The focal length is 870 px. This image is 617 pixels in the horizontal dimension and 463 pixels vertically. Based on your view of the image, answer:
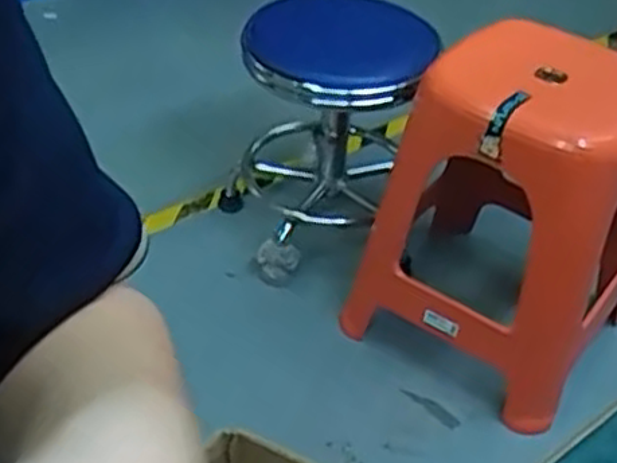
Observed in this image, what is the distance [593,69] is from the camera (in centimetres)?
111.5

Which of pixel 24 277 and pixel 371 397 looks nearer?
pixel 24 277

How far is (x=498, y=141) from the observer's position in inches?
41.56

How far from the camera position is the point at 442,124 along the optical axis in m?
1.146

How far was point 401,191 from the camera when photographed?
124.5 cm

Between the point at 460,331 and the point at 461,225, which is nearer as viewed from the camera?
the point at 460,331

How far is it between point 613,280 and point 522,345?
0.233 m

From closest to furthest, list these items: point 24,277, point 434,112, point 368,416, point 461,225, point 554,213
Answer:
point 24,277 → point 554,213 → point 434,112 → point 368,416 → point 461,225

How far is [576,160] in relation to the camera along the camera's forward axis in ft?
3.311

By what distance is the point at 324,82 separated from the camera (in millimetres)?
1254

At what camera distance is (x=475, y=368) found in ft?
4.097

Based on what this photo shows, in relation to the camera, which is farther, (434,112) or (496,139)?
(434,112)

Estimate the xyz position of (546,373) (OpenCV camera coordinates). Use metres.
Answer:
(0.317, 0.189, 1.131)

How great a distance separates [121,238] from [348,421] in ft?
3.214

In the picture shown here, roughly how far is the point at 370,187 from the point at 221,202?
28.6 cm

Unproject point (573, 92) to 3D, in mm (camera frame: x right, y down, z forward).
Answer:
(344, -181, 1107)

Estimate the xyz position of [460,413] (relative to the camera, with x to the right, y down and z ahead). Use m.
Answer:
(0.217, 0.261, 1.224)

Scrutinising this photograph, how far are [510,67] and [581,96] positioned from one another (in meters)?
0.112

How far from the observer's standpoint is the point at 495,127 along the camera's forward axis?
41.44 inches

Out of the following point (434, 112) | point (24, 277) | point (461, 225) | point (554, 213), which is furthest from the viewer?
point (461, 225)

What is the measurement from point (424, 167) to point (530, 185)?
0.628 feet

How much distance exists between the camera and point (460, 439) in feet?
3.901

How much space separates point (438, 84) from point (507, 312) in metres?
0.415
